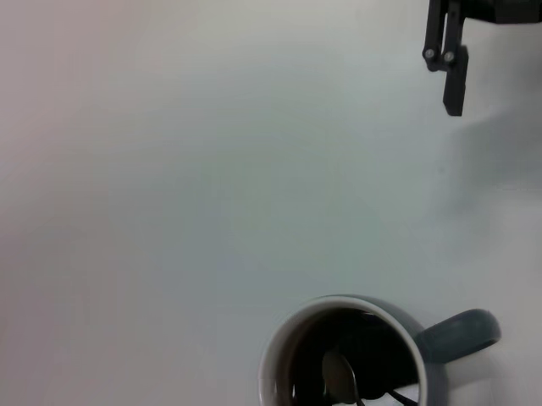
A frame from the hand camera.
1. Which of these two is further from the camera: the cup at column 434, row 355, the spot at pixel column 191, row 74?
spot at pixel column 191, row 74
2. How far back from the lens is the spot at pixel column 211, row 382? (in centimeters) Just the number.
33.9
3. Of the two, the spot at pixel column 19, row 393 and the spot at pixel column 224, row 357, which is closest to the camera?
spot at pixel column 224, row 357
